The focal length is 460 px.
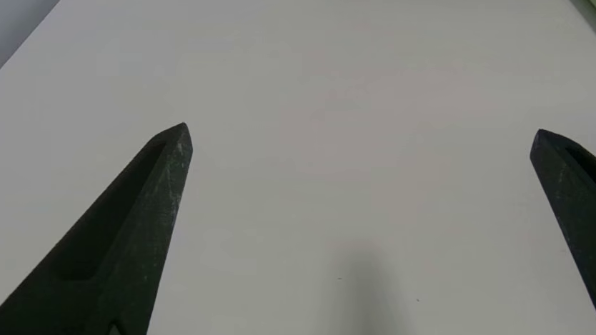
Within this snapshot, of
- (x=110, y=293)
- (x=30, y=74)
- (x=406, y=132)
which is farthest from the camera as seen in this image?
(x=30, y=74)

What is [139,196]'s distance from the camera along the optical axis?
94 mm

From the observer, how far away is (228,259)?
0.206 m

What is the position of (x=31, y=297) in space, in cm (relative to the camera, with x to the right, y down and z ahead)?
(-4.1, 2.0, 7.3)

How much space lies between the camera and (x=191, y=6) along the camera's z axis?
36.9 cm

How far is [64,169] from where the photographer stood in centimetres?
25.1

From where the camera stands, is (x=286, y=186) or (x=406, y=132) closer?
(x=286, y=186)

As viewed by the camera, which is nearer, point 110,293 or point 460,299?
point 110,293

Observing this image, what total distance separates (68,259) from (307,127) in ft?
0.626

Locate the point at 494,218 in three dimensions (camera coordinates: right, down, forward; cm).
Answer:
(9.2, 2.4, 21.0)

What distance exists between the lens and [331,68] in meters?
0.300

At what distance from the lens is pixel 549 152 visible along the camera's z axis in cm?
11.0

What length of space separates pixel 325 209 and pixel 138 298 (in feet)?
0.455

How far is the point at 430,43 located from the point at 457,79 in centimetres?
4.3

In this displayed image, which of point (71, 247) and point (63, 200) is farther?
point (63, 200)

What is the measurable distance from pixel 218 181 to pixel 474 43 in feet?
0.659

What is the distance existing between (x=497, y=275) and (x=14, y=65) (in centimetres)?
33.0

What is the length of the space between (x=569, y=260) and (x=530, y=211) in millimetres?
28

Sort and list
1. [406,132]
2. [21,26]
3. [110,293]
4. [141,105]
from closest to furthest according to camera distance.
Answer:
[110,293]
[406,132]
[141,105]
[21,26]

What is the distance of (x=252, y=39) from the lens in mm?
329

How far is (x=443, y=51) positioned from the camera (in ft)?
1.002

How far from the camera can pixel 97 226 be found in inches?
3.43

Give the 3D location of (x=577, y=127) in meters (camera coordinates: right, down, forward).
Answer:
(0.157, -0.022, 0.248)
